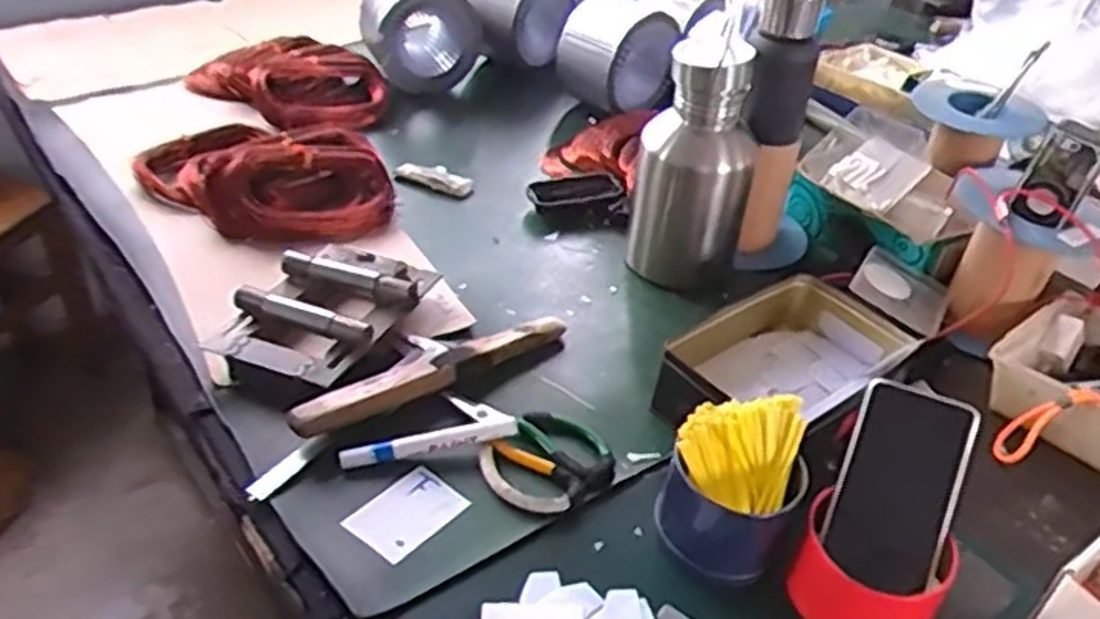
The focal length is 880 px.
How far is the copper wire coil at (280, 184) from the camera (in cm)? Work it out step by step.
Edge pixels: (138, 182), (392, 182)
Actual span ≈ 28.4 cm
Span in pixels = 392 − 138 = 254 px
Depth = focal length × actual span / span in pixels = 880 × 28.4 / 254 = 98.4 cm
